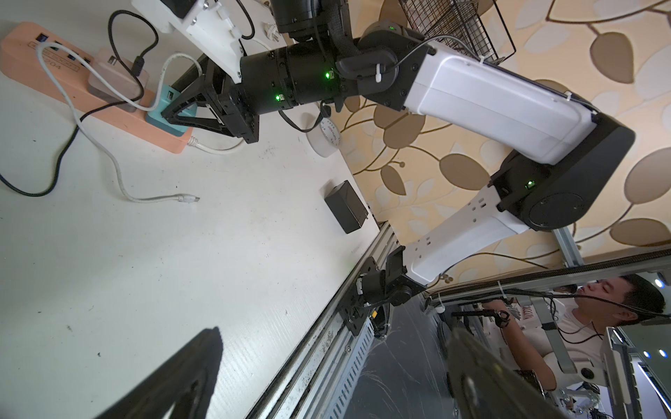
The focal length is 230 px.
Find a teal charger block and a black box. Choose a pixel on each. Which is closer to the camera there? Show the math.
Teal charger block: pixel (168, 93), depth ≈ 28.3 cm
Black box: pixel (348, 208), depth ≈ 54.1 cm
Comparison: 28.3 < 54.1
Closer: teal charger block
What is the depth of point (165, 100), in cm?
27.8
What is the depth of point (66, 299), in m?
0.20
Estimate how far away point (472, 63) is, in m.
0.23
